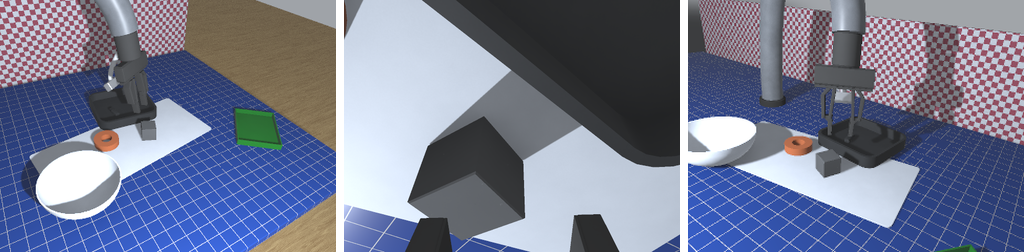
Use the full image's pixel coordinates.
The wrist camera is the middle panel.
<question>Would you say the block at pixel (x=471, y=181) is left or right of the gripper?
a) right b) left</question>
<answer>b</answer>
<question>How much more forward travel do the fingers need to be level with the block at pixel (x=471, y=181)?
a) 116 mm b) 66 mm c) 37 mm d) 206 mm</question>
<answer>c</answer>
